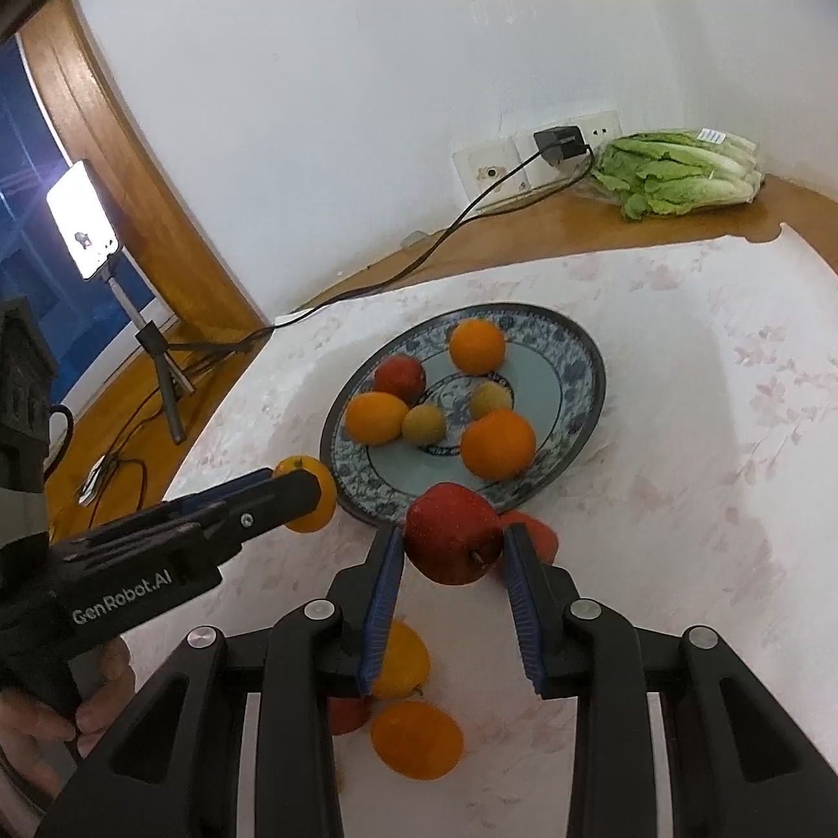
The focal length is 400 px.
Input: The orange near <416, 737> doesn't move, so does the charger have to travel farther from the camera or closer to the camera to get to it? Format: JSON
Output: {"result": "closer"}
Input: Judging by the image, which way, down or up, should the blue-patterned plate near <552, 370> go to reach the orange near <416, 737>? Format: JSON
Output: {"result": "down"}
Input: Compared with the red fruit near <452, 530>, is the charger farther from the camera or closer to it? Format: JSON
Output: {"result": "farther"}
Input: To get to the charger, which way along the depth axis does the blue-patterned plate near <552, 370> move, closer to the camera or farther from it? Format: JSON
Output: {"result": "farther"}
